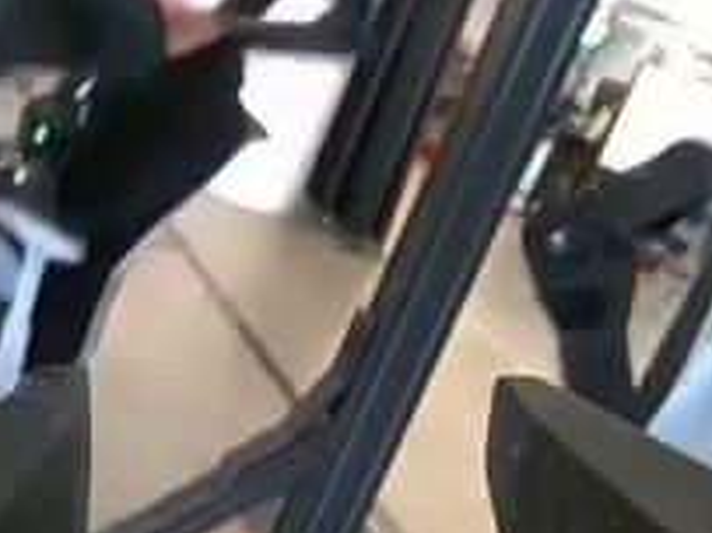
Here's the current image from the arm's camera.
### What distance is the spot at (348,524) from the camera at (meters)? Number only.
0.615

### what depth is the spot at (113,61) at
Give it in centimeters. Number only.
25.2

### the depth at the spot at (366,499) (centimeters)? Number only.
61.5

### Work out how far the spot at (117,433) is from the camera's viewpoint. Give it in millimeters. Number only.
3015

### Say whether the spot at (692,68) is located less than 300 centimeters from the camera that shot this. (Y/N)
N

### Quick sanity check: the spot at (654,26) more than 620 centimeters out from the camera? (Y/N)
N

